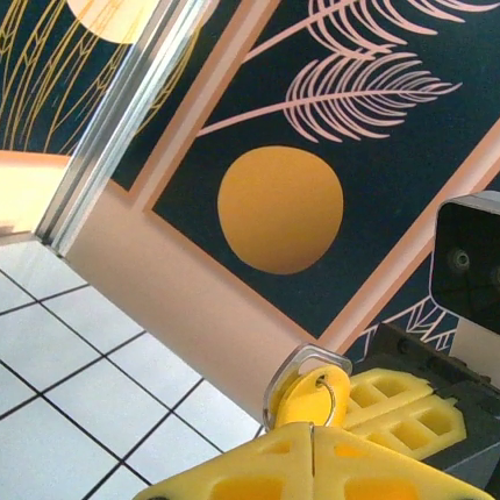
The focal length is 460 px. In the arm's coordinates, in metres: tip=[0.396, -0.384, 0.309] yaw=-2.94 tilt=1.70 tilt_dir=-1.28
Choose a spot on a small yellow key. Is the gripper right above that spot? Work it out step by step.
Small yellow key: pixel (307, 401)
Going straight down, the gripper lands: below the picture
Error right in the picture ≈ 0.000 m
Error up in the picture ≈ 0.020 m
Picture right, in the arm's axes = (cos(yaw), sin(yaw)) = (cos(-2.94), sin(-2.94)) = (-0.980, -0.200)
Picture up, in the arm's axes = (-sin(yaw), cos(yaw)) = (0.200, -0.980)
Move = error right × picture right + error up × picture up = 0.000 × (-0.980, -0.200) + 0.020 × (0.200, -0.980) = (0.004, -0.020) m
New position = tip + move = (0.396, -0.384) + (0.004, -0.020) = (0.400, -0.404) m
Length of the move = √(0.004² + (-0.020)²) = 0.02040 m
Lined up (within 0.02 m)? 0.02040 ≥ 0.02, so no
